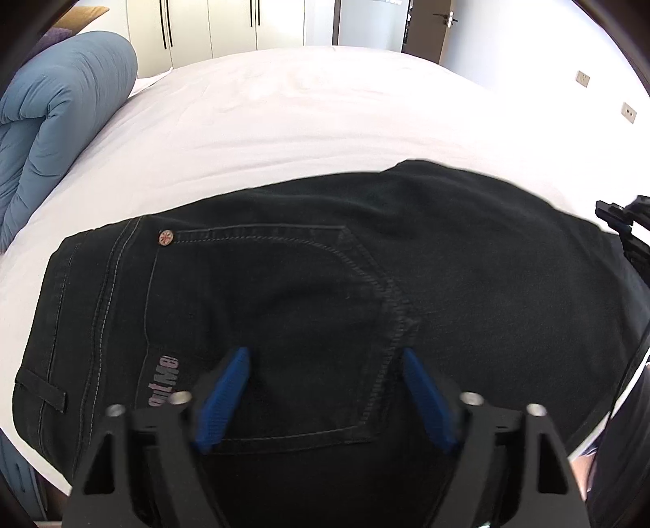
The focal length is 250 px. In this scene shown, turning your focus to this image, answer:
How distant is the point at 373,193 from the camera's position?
0.17 m

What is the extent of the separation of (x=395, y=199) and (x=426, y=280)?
6.5cm

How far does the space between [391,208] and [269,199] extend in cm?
8.6

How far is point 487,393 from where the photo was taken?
109mm

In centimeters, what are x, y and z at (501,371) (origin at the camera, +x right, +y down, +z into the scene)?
(10.8, 5.8, 11.5)

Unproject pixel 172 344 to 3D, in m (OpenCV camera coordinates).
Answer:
(-0.092, 0.042, 0.128)

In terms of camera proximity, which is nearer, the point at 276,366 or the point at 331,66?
the point at 276,366

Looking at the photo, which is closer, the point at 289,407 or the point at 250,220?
the point at 289,407

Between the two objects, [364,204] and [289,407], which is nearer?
[289,407]

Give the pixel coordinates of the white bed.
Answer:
(284, 122)

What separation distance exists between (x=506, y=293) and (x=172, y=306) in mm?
221

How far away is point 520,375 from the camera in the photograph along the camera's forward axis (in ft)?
0.36

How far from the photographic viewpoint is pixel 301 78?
374 millimetres

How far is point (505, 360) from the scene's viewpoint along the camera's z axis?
0.12m

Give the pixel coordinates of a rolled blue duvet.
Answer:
[61, 110]

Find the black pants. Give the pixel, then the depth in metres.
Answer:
(467, 284), 0.141 metres

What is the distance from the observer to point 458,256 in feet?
0.49

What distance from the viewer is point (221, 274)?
151 mm

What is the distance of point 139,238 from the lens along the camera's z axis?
0.15 meters

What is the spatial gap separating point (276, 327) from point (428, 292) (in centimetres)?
9.1
